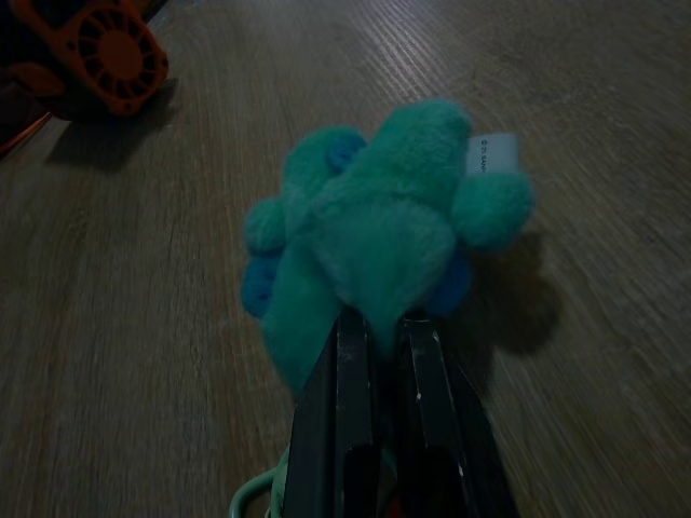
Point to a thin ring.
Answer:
(248, 496)

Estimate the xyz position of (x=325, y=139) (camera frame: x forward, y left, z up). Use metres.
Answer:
(0.128, 0.007, 0.035)

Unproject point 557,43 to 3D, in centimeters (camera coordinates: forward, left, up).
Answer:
(21.0, -10.2, 10.5)

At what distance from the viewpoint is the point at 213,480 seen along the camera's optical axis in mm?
150

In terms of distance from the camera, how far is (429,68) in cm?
23.1

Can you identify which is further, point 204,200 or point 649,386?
point 204,200

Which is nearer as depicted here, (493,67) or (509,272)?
(509,272)

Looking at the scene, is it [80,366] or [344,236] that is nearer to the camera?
[344,236]

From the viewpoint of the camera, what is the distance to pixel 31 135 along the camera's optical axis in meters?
0.373

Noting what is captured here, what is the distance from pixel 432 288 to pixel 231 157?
7.19 inches

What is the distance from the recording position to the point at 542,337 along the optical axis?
13.7 centimetres

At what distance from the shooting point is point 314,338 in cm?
10.8

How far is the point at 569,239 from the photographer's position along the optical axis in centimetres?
15.2

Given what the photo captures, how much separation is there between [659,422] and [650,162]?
94 mm

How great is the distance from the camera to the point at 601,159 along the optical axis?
165 millimetres

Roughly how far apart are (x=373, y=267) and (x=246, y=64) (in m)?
0.260

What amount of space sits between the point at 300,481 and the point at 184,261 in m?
0.166

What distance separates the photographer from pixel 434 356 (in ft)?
0.261
